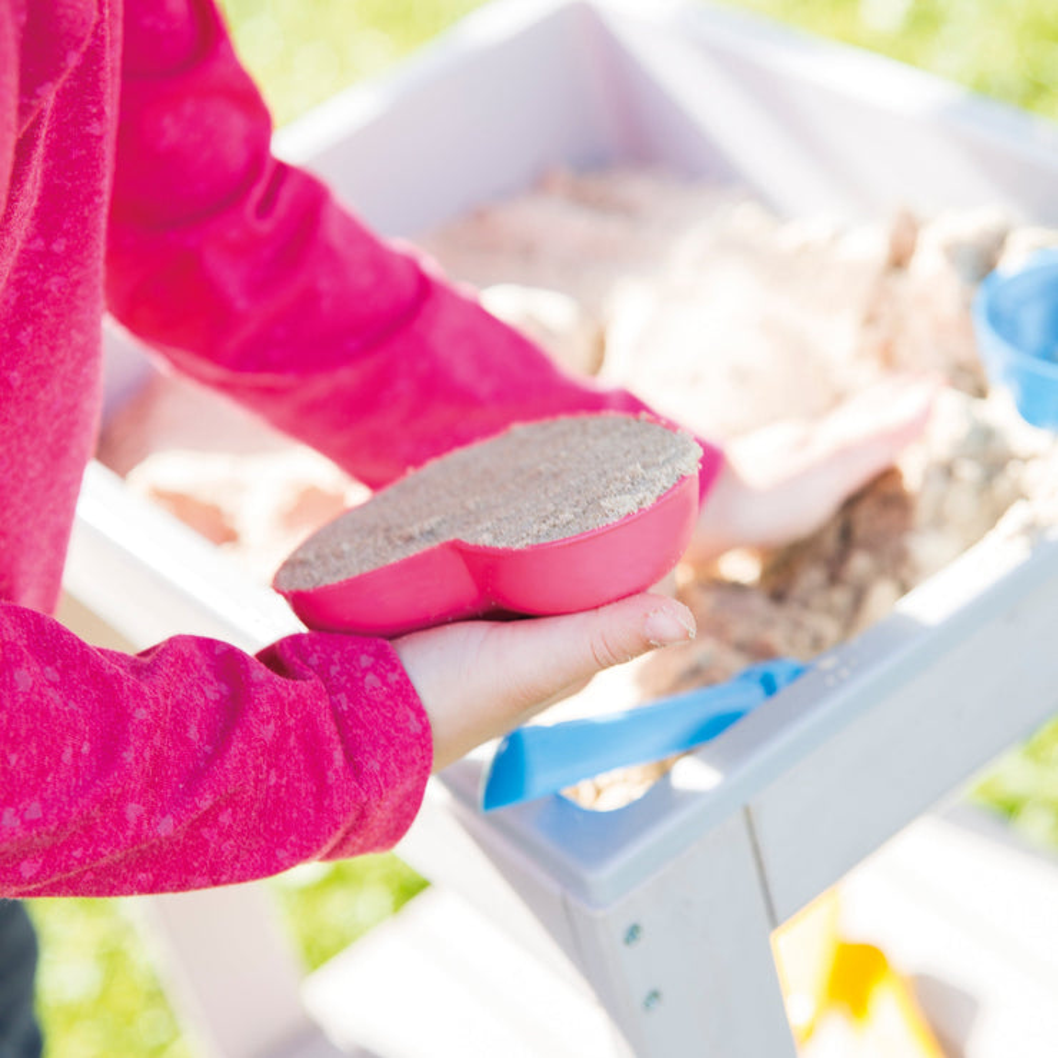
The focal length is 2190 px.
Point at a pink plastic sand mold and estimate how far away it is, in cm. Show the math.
Position in the image: (508, 575)
Endpoints: (302, 618), (691, 532)
Apparent size = √((691 − 302)² + (618 − 532)²) = 398 px
Real size ≈ 11.0 cm
Depth = focal length × real size / apparent size = 2190 × 11.0 / 398 = 60.5 cm
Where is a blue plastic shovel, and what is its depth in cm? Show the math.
Position in the image: (625, 735)
Endpoints: (482, 787), (805, 669)
Apparent size = √((805 − 482)² + (787 − 669)²) = 344 px
Real size ≈ 9.8 cm
Depth = focal length × real size / apparent size = 2190 × 9.8 / 344 = 62.4 cm
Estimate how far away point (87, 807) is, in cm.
54.8
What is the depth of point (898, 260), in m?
0.93
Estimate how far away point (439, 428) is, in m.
0.81
